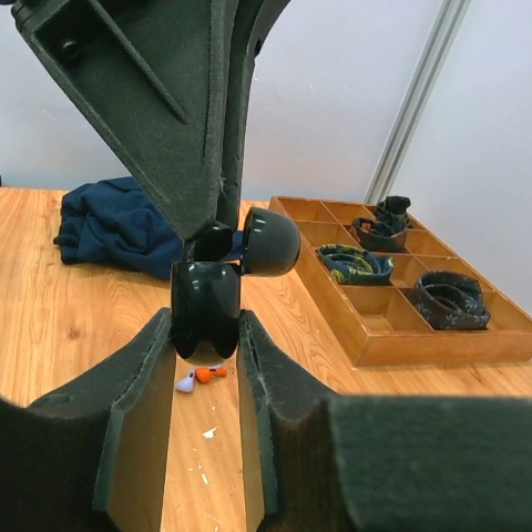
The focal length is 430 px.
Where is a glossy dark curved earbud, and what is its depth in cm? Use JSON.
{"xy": [272, 237], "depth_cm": 12.2}
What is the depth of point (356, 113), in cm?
81.5
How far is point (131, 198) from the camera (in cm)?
60.1
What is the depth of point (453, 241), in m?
0.746
